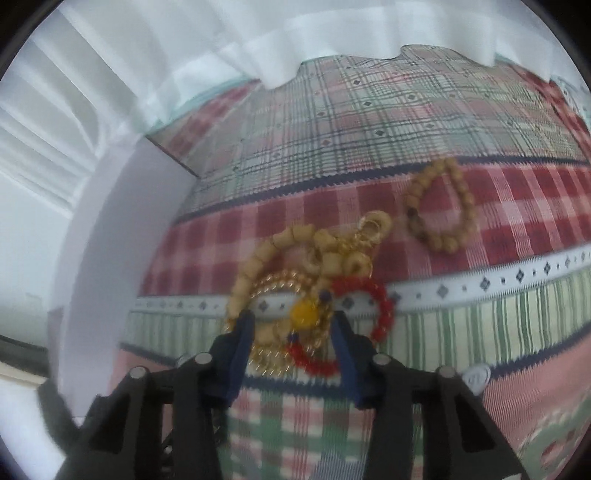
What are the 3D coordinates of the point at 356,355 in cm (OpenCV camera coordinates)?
(2.5, 3.9, 8.0)

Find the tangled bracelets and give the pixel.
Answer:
(314, 284)

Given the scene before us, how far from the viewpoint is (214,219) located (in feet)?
0.743

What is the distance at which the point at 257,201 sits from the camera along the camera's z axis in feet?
0.687

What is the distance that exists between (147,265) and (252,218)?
0.167 meters

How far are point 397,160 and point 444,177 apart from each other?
0.142ft

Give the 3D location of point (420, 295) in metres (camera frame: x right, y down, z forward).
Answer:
(0.083, 0.026, 0.128)

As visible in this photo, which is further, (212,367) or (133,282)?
(133,282)

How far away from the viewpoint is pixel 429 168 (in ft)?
0.470

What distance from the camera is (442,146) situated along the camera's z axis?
149 mm

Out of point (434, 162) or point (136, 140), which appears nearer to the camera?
point (434, 162)

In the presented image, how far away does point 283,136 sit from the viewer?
22.7 cm

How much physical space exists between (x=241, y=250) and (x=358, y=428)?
0.173 metres

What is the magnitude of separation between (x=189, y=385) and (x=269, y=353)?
0.098m

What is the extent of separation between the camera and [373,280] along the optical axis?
140 mm

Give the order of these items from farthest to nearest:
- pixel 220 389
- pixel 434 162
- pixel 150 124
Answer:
pixel 150 124 > pixel 434 162 > pixel 220 389

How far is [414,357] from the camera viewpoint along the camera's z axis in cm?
11.7

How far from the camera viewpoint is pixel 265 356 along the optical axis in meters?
0.156
